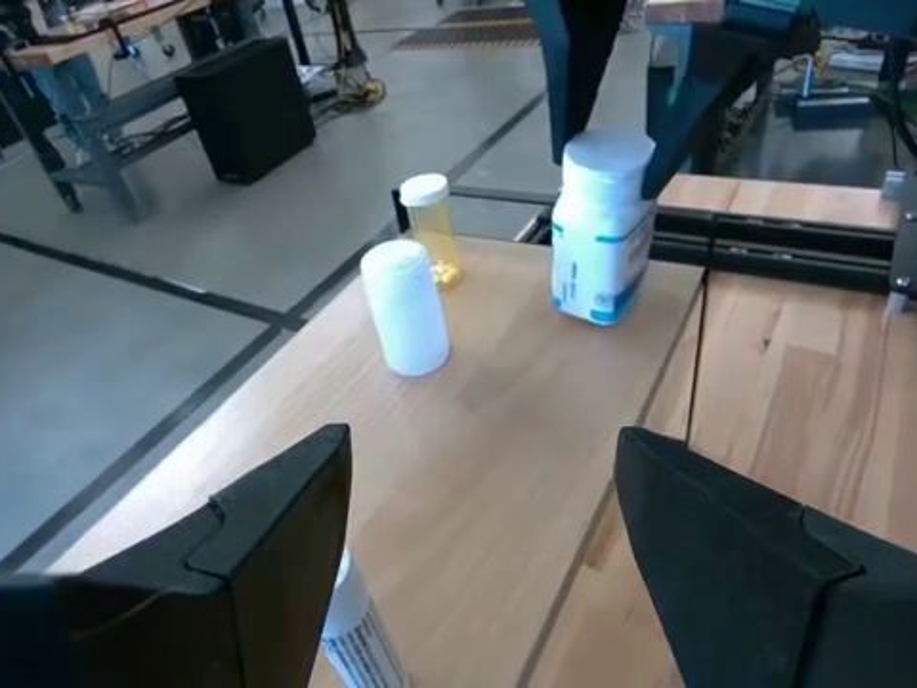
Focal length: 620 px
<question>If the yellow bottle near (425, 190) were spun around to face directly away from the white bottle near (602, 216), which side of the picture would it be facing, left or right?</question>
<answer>Left.</answer>
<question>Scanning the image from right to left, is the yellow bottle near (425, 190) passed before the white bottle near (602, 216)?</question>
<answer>No.</answer>
